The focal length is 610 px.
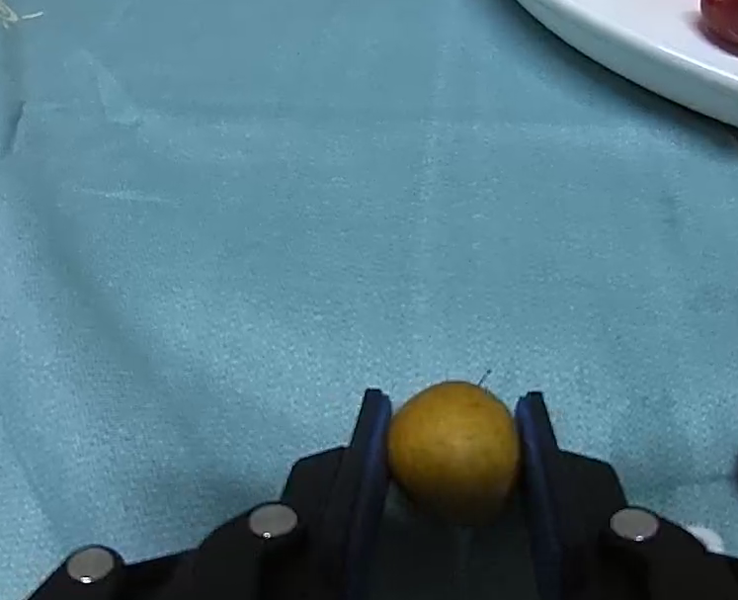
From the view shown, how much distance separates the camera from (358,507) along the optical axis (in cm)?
8.6

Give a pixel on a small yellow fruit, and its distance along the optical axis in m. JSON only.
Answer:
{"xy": [452, 465], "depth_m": 0.100}

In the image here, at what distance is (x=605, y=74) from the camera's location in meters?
0.198

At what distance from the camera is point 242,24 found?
0.225 m

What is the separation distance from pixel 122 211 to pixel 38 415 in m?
0.066

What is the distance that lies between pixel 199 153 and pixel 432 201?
0.244 feet

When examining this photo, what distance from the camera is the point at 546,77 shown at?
7.73 inches

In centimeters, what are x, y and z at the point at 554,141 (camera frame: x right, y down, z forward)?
(5.7, -4.9, 17.7)

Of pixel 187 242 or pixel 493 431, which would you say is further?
pixel 187 242

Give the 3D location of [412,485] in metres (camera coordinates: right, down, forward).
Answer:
(0.007, 0.033, 0.104)

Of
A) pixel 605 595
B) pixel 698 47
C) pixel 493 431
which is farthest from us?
pixel 698 47

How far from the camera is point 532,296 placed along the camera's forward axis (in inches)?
5.70

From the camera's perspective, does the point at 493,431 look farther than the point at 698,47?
No

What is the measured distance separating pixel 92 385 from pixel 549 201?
0.424ft

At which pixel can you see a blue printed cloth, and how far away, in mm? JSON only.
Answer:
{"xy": [154, 171], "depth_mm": 177}

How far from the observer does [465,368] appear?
0.442 ft

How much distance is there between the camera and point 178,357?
139 millimetres

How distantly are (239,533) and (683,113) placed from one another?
19.0cm

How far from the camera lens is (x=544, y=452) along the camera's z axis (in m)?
0.095

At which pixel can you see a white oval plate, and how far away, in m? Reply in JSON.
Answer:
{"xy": [647, 52], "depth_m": 0.155}
